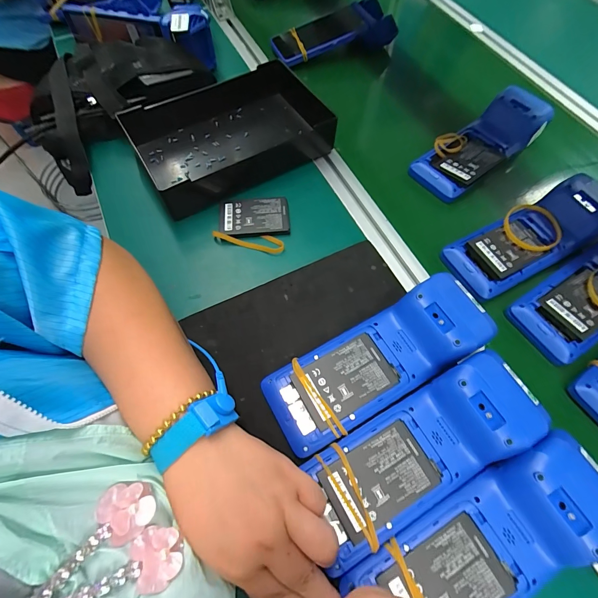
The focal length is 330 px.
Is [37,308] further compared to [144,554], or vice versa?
[37,308]

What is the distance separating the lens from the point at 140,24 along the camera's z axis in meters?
0.507

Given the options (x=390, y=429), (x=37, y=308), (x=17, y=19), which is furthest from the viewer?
(x=17, y=19)

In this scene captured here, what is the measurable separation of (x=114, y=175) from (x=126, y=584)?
467mm

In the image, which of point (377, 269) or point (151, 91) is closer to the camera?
point (377, 269)

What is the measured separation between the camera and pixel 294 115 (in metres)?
0.528

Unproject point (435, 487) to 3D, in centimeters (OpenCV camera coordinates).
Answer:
(11.5, 15.8, 27.7)

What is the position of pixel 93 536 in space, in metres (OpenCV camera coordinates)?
(-0.126, 0.146, 0.202)

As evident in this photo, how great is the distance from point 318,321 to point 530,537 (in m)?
0.251

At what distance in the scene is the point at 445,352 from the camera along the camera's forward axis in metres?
0.310

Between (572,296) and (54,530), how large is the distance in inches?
19.75

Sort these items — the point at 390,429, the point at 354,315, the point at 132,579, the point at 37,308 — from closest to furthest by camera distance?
the point at 132,579 → the point at 37,308 → the point at 390,429 → the point at 354,315

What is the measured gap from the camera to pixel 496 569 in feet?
0.830

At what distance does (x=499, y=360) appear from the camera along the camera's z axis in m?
0.298

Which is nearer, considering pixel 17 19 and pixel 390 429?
pixel 390 429

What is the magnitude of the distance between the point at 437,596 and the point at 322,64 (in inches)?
29.59

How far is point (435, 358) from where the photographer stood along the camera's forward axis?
1.040 ft

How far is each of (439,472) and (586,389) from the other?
0.602ft

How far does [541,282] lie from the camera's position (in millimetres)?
390

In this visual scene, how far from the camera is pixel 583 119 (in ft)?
1.598

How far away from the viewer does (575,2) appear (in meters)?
1.279

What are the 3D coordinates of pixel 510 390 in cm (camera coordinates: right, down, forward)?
(18.1, 7.9, 28.3)

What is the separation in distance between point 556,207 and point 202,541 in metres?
0.513
